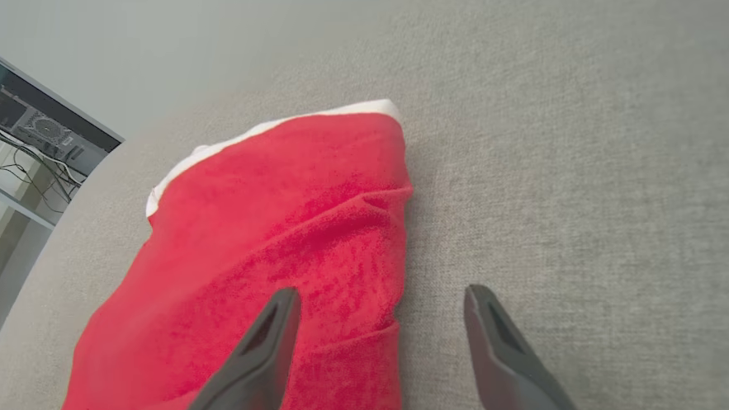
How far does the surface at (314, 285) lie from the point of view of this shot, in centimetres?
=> around 12.9 centimetres
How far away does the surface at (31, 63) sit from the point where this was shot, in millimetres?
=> around 806 millimetres
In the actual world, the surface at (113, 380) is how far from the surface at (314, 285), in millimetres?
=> around 86 millimetres
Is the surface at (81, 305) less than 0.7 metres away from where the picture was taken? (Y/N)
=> Y
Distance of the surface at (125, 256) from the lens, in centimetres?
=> around 31.2 centimetres
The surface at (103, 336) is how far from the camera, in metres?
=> around 0.160 metres
